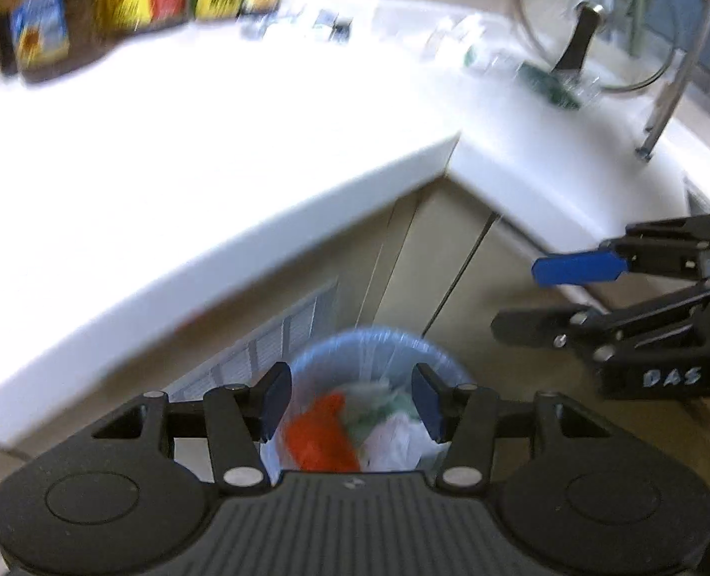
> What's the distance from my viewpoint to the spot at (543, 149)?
277 millimeters
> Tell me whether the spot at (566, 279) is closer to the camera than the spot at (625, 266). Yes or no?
no
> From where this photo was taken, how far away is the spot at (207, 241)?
152 millimeters
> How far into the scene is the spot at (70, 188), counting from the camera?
158 millimeters
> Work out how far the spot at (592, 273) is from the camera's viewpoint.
175 millimeters
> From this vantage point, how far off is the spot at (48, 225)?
141 millimeters
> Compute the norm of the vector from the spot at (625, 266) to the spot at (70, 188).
305 millimeters
